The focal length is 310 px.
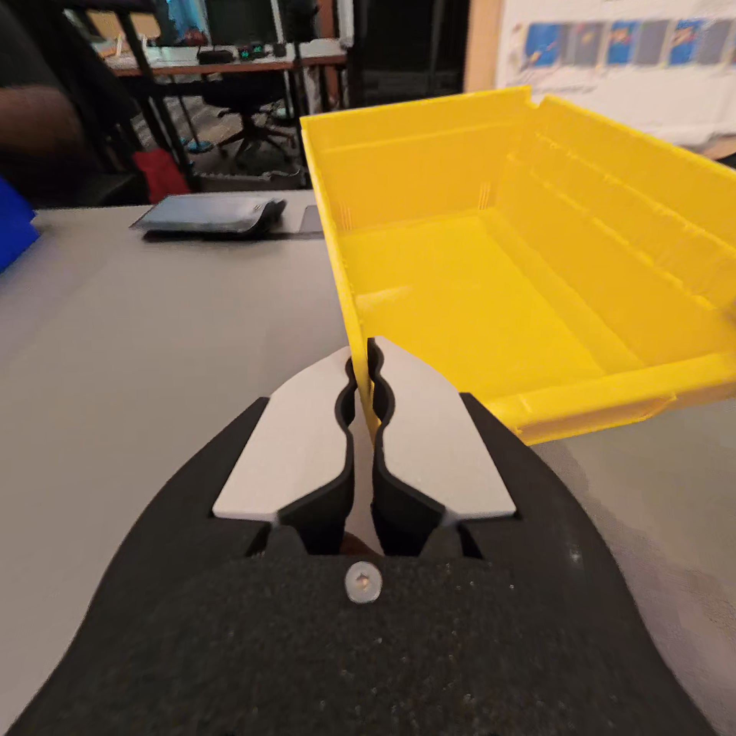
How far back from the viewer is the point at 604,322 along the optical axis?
0.232m

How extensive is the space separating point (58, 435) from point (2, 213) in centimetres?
47.9

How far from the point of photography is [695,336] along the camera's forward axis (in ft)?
0.590

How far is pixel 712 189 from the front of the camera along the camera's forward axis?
164mm

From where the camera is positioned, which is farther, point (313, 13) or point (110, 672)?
point (313, 13)

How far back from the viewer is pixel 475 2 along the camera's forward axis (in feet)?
1.031

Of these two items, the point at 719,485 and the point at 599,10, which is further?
the point at 599,10

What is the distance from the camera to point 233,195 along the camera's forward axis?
20.27 inches

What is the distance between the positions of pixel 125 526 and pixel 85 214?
652mm

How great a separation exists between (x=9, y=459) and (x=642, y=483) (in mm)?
516

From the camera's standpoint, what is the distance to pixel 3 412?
29.2 cm

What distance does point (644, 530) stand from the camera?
0.714 ft

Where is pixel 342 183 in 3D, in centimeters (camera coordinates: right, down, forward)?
(-2.4, -17.7, 29.7)

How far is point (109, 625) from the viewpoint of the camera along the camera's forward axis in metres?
0.048

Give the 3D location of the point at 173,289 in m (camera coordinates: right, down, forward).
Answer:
(-0.255, -0.103, 0.405)

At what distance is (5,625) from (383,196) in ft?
1.412

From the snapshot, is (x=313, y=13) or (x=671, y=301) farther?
(x=313, y=13)

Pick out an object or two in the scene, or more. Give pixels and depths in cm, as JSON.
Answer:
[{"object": "blue box", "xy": [13, 231], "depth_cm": 50.5}, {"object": "grey bench", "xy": [139, 318], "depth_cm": 37.0}]
